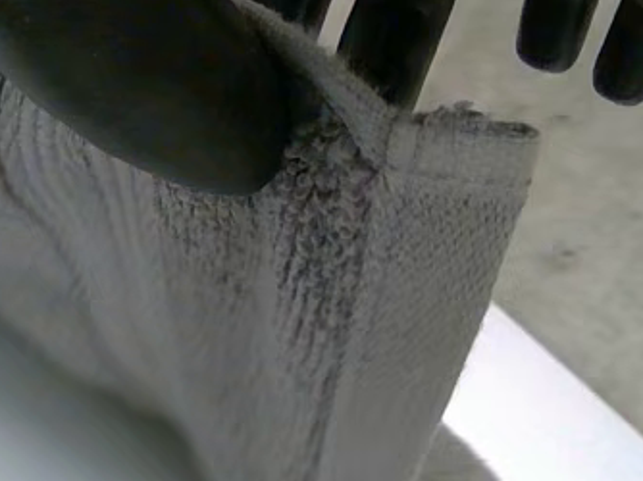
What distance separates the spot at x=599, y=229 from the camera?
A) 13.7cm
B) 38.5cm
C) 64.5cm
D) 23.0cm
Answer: C
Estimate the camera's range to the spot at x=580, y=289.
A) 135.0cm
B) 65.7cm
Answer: B
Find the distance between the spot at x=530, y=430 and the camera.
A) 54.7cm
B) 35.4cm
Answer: A
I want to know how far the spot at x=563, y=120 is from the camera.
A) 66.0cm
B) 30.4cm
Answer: A
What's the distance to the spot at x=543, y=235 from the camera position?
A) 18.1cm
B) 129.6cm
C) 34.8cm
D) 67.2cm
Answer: D
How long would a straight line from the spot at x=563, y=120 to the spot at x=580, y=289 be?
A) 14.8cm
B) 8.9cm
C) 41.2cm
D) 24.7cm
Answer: A
